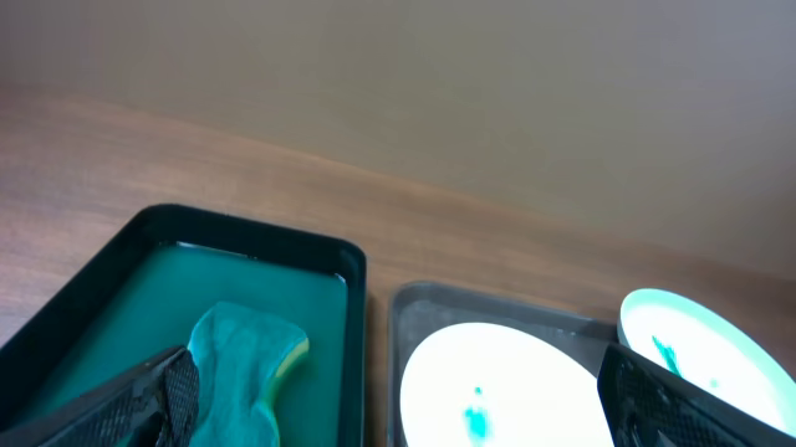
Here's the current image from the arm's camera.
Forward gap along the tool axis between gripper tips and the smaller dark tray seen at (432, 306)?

~24.0 centimeters

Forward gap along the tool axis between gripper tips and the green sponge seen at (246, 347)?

~11.8 centimeters

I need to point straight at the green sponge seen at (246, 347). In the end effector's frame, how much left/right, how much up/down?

left by 9.3 centimeters and down by 10.5 centimeters

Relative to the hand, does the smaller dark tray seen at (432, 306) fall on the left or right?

right

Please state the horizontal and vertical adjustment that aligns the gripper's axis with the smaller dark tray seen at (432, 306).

right by 3.1 centimeters and down by 16.7 centimeters

